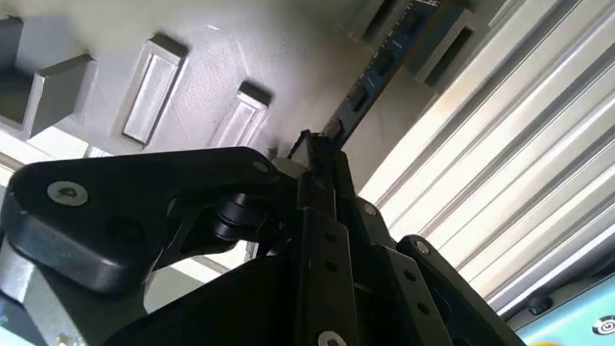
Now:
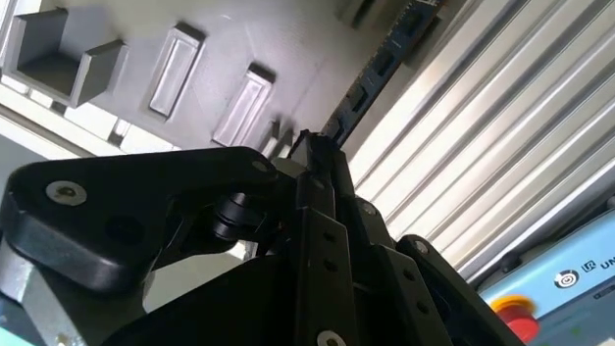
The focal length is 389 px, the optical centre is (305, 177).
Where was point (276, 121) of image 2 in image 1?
[273, 147]
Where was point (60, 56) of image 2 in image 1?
[16, 74]
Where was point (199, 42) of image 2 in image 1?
[180, 58]
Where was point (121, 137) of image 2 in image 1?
hidden
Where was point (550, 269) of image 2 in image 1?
[588, 313]
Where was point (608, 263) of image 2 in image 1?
out of view
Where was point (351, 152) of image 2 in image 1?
[360, 182]
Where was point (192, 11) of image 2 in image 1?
[173, 20]
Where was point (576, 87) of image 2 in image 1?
out of view
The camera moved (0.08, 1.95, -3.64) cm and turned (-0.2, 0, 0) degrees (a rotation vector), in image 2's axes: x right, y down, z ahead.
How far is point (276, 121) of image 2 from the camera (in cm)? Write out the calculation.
Same point in image 1: (273, 147)
Lens distortion: small
Without the rotation = (273, 147) rotated by (0.2, 0, 0) degrees = (273, 146)
Shift in y = 146 − 121 = 25 px
Pixels from centre = 146 − 177 = -31 px
Depth = (focal length × move down − pixels from centre × move ahead) ÷ shift = (389 × 1.95 − (-31) × (-3.64)) ÷ 25 = (758.55 − 112.84) ÷ 25 = 645.71 ÷ 25 = 25.8 cm
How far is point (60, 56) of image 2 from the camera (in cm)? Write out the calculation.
Same point in image 1: (16, 74)
Lens distortion: small
Without the rotation = (16, 74) rotated by (0.2, 0, 0) degrees = (16, 73)
Shift in x = 16 − 60 = -44 px
Pixels from centre = 16 − 305 = -289 px
Depth = (focal length × move right − pixels from centre × move ahead) ÷ shift = (389 × 0.08 − (-289) × (-3.64)) ÷ (-44) = (31.12 − 1051.96) ÷ (-44) = -1020.84 ÷ (-44) = 23.2 cm
